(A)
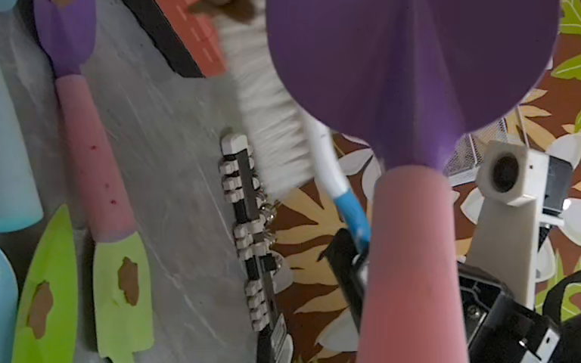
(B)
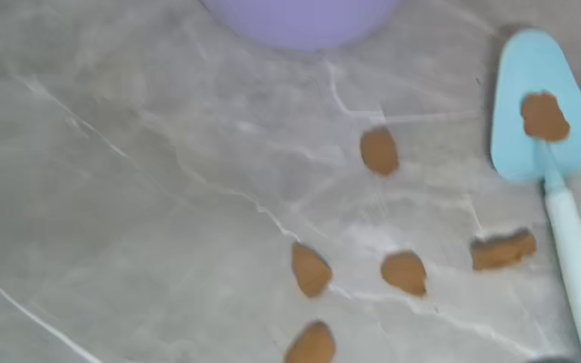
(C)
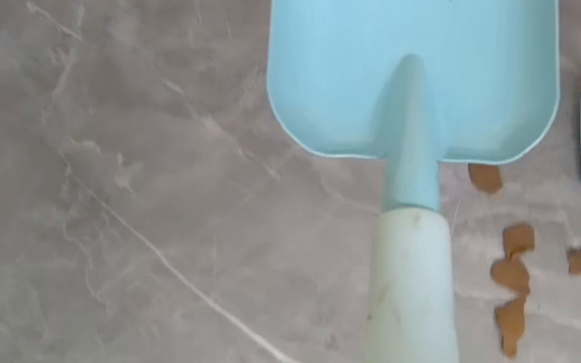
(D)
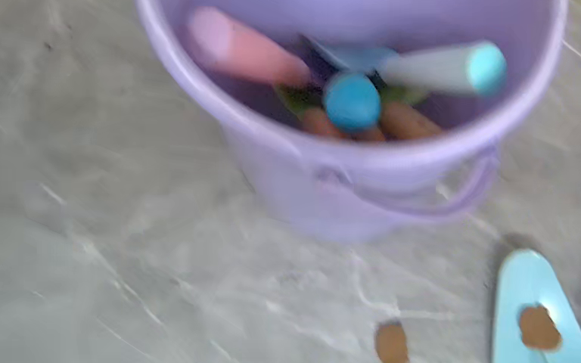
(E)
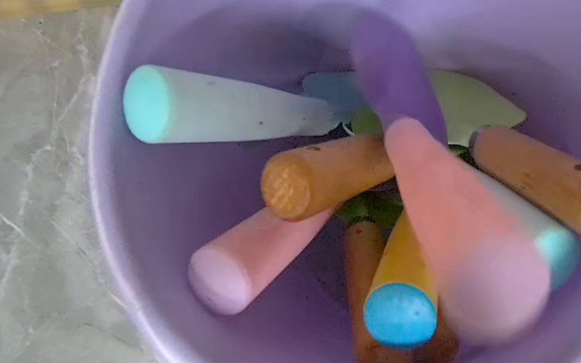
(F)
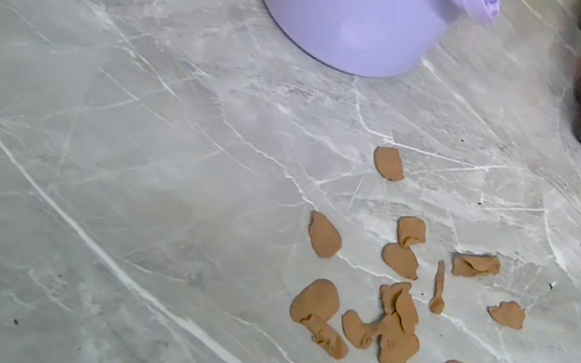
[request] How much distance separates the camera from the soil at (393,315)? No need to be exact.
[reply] 13 in
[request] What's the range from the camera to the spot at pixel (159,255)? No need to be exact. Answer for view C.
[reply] 16 in
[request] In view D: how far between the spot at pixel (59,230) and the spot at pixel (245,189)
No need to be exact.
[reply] 5 in
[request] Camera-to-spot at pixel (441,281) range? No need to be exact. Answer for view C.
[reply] 4 in
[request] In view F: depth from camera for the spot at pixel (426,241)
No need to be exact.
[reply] 14 in
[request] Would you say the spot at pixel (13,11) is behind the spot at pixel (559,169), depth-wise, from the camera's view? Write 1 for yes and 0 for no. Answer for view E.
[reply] 1
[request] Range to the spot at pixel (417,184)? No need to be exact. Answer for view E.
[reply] 7 in
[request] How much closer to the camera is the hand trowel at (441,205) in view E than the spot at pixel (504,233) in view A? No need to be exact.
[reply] 4 in
